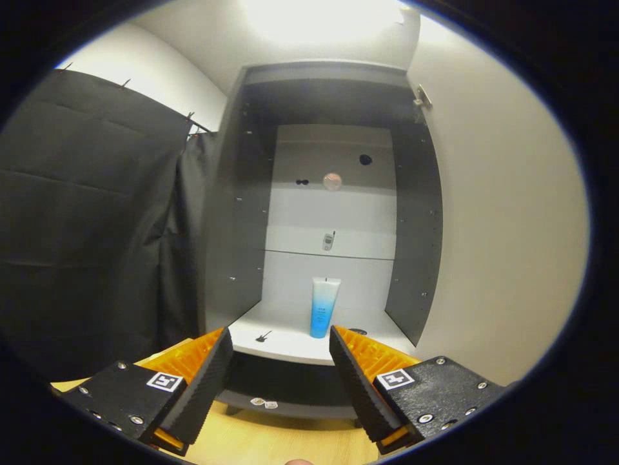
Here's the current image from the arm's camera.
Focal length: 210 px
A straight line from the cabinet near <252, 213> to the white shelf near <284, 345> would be 30 centimeters long.
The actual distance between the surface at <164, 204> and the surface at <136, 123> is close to 54 centimeters.
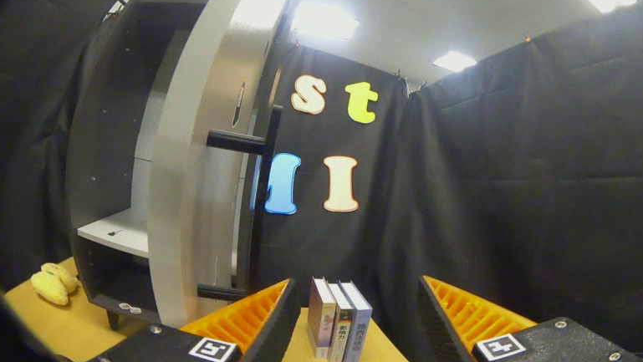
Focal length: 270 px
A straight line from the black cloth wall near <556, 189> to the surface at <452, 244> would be 44 centimeters long.
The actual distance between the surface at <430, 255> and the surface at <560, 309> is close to 58 centimeters.
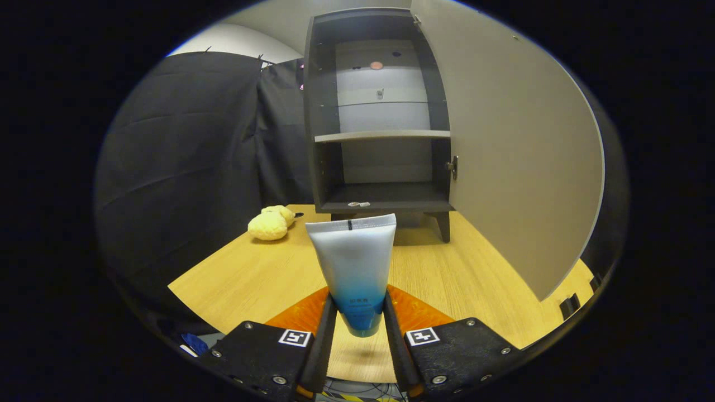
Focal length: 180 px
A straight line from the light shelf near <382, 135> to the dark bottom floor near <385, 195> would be 19 centimeters long.
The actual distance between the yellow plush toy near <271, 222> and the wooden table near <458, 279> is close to 51 centimeters.
